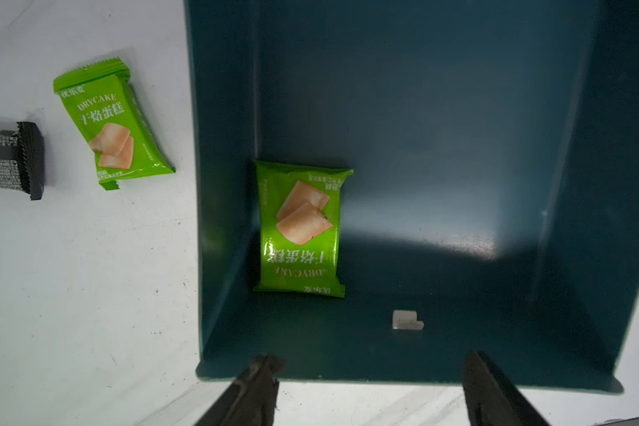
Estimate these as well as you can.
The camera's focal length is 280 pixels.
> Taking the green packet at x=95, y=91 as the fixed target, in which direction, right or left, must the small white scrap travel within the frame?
left
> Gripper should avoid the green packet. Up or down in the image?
down
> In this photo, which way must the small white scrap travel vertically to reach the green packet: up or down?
up
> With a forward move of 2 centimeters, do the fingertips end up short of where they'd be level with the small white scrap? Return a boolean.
true
